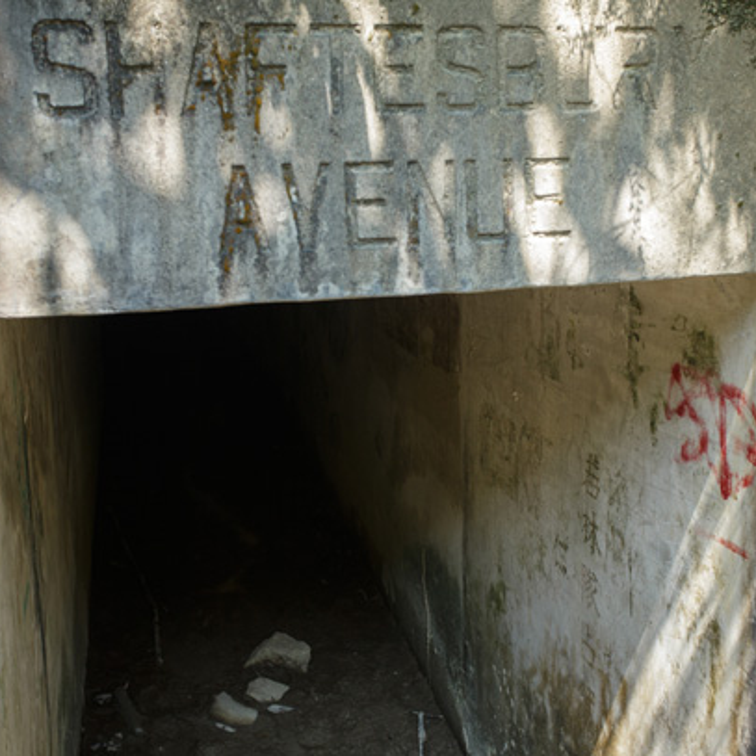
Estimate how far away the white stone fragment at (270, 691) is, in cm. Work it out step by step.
Endpoints: (247, 684), (283, 697)
True span ≈ 22.5 cm
Span in the image = √((283 - 247)² + (697 - 684)²) = 38 px
Focal length ≈ 950 px
Distance = focal length × true span / span in the image = 950 × 22.5 / 38 = 562.5 cm
